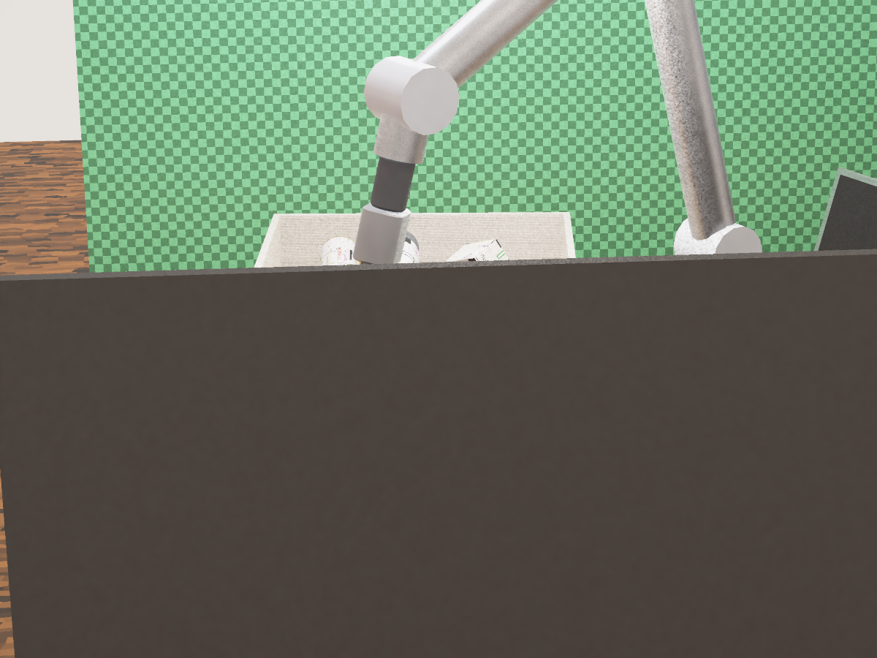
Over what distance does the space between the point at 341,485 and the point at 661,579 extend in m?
0.360

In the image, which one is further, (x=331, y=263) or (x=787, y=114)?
(x=787, y=114)

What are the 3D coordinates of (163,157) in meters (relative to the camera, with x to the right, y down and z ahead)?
(-0.404, -0.252, 3.239)

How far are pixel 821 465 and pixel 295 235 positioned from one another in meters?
0.929

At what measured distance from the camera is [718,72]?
3.256 m

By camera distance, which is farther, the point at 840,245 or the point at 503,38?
the point at 840,245

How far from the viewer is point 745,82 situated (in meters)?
3.264

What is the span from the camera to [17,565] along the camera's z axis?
7.552 ft

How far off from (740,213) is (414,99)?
1.076 metres

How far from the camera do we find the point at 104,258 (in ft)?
10.760

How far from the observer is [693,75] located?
101.77 inches

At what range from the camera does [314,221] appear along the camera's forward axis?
9.776 ft

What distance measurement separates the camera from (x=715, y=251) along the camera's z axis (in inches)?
104.54

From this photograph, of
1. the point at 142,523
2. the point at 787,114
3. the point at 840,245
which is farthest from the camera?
the point at 787,114

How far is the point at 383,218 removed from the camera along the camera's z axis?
2.408 meters

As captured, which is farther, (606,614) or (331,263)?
(331,263)

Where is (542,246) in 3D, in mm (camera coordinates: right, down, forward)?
(141, -112, 2982)

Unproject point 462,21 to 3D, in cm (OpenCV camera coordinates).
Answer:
(2.7, -33.7, 242.0)

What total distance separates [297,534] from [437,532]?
147 mm

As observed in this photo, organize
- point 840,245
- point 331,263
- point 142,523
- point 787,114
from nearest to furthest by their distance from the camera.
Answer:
point 142,523 < point 331,263 < point 840,245 < point 787,114

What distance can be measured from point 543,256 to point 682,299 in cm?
73.6

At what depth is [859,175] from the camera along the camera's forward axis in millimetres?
3020

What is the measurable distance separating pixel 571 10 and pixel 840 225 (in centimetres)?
51.3
